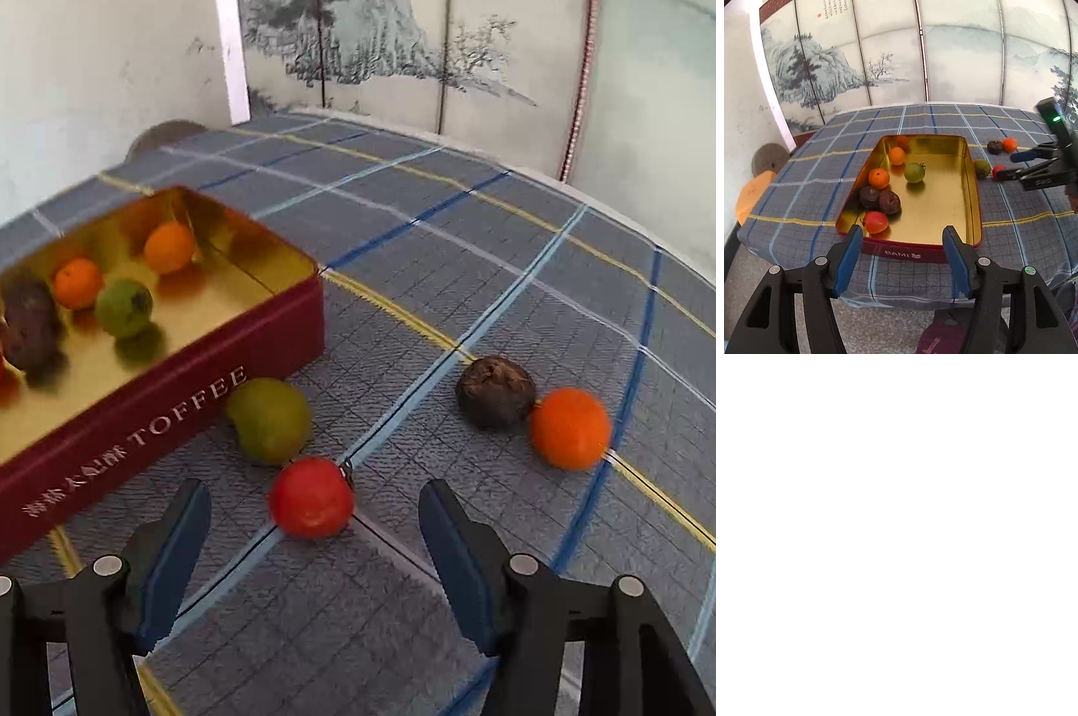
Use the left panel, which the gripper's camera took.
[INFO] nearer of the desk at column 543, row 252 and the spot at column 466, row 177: The desk at column 543, row 252
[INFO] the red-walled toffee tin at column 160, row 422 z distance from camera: 15.2 centimeters
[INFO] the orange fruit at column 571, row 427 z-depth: 15.6 centimeters
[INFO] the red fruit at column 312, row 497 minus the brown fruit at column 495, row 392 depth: -4.2 centimeters
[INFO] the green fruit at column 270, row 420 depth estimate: 15.1 centimeters
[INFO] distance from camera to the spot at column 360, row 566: 13.9 centimeters
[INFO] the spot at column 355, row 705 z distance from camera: 10.0 centimeters
